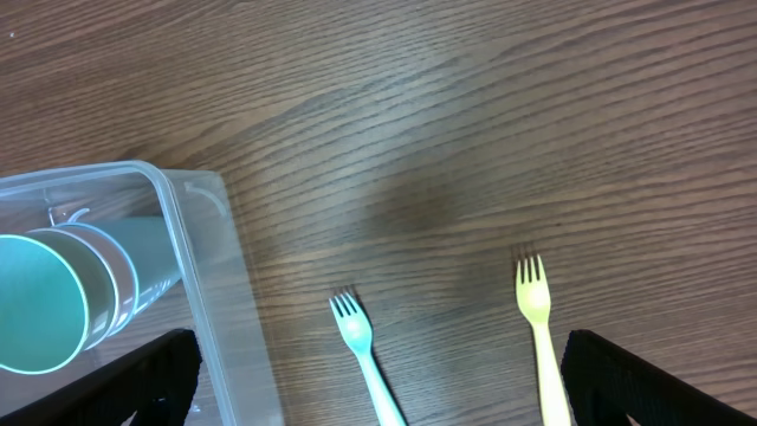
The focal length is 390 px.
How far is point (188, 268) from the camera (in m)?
0.221
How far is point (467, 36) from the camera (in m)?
0.282
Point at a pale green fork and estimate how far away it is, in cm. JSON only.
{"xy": [532, 289], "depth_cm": 30.2}
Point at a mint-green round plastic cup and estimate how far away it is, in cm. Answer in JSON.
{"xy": [43, 299], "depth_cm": 21.0}
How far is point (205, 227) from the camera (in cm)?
28.4
